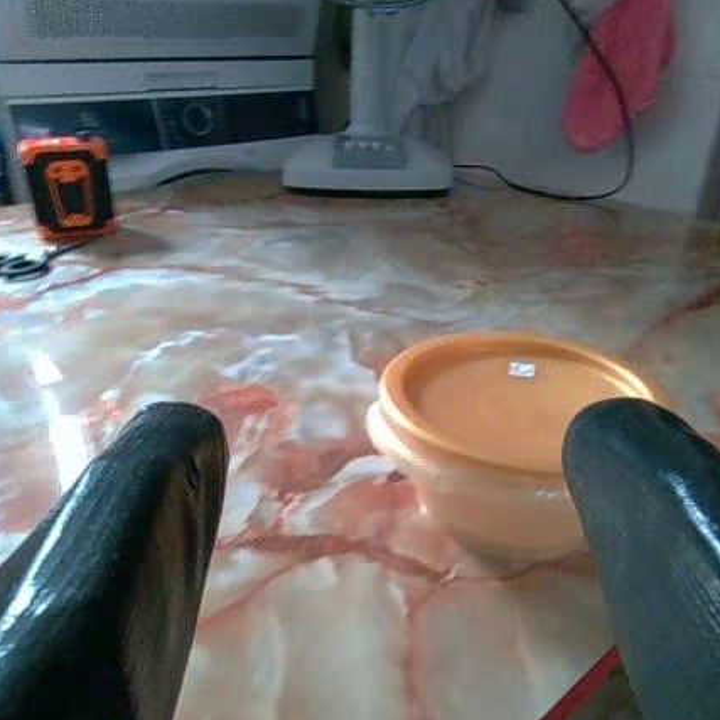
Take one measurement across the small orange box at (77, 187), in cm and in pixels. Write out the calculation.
Physical size ≈ 7.4 cm
Edge pixels: (31, 194), (108, 183)
Size in the image = √((108 - 31)² + (194 - 183)²) = 78 px
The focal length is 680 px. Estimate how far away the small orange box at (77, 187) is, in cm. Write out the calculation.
Distance = focal length × physical size / size in the image = 680 × 7.4 / 78 = 64.5 cm
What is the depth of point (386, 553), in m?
0.29
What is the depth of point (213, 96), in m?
1.12
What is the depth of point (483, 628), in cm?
25.4
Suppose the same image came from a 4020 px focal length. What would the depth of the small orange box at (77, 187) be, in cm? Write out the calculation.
Distance = focal length × physical size / size in the image = 4020 × 7.4 / 78 = 381.4 cm
